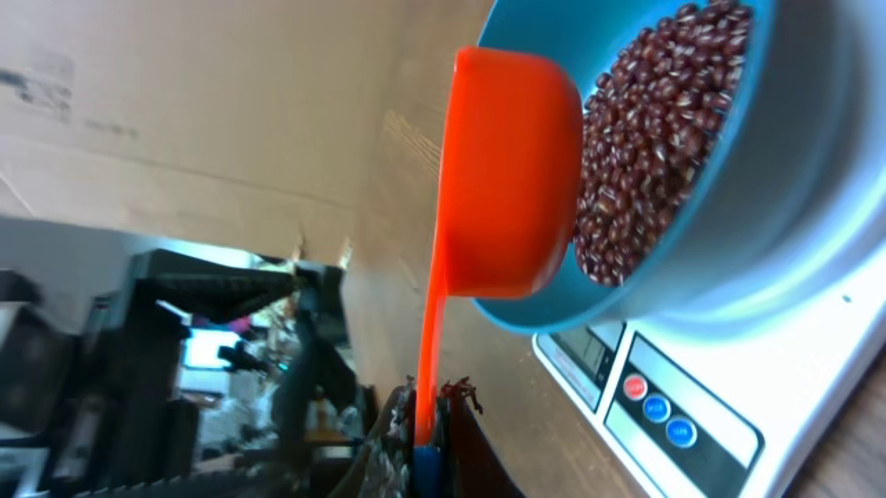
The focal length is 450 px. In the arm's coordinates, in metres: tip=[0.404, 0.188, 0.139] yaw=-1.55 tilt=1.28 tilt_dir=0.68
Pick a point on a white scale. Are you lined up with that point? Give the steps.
White scale: pixel (709, 386)
Where the gripper would land if lowered vertically: (791, 426)
Offset right in the image ≈ -0.026 m
Offset up in the image ≈ 0.016 m
Image right, in the arm's axes = (cos(yaw), sin(yaw)) = (cos(-1.55), sin(-1.55)) = (0.021, -1.000)
Image up, in the arm's axes = (-sin(yaw), cos(yaw)) = (1.000, 0.021)
Move = offset right * image right + offset up * image up = -0.026 * (0.021, -1.000) + 0.016 * (1.000, 0.021) = (0.015, 0.026) m
Goal = tip + move = (0.404, 0.188) + (0.015, 0.026) = (0.419, 0.214) m
Length of the move = sqrt(0.015^2 + 0.026^2) = 0.030 m
Lined up (within 0.02 m)? 0.030 >= 0.02, so no
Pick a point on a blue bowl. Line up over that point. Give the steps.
Blue bowl: pixel (764, 166)
Where the gripper would land if lowered vertically: (791, 426)
Offset right in the image ≈ 0.045 m (measured in the arm's xy plane; from this camera angle, the point appears left of the landing spot)
Offset up in the image ≈ 0.054 m
Image right, in the arm's axes = (cos(yaw), sin(yaw)) = (cos(-1.55), sin(-1.55)) = (0.021, -1.000)
Image up, in the arm's axes = (-sin(yaw), cos(yaw)) = (1.000, 0.021)
Move = offset right * image right + offset up * image up = 0.045 * (0.021, -1.000) + 0.054 * (1.000, 0.021) = (0.055, -0.044) m
Goal = tip + move = (0.404, 0.188) + (0.055, -0.044) = (0.459, 0.144) m
Length of the move = sqrt(0.055^2 + (-0.044)^2) = 0.070 m
Lined up before moving (within 0.02 m)? 0.070 >= 0.02, so no
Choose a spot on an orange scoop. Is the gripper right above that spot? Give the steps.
Orange scoop: pixel (512, 140)
Where the gripper would land if lowered vertically: (791, 426)
Offset right in the image ≈ 0.027 m (measured in the arm's xy plane; from this camera angle, the point appears left of the landing spot)
Offset up in the image ≈ 0.053 m
Image right, in the arm's axes = (cos(yaw), sin(yaw)) = (cos(-1.55), sin(-1.55)) = (0.021, -1.000)
Image up, in the arm's axes = (-sin(yaw), cos(yaw)) = (1.000, 0.021)
Move = offset right * image right + offset up * image up = 0.027 * (0.021, -1.000) + 0.053 * (1.000, 0.021) = (0.054, -0.026) m
Goal = tip + move = (0.404, 0.188) + (0.054, -0.026) = (0.458, 0.162) m
Length of the move = sqrt(0.054^2 + (-0.026)^2) = 0.060 m
Lined up (within 0.02 m)? 0.060 >= 0.02, so no
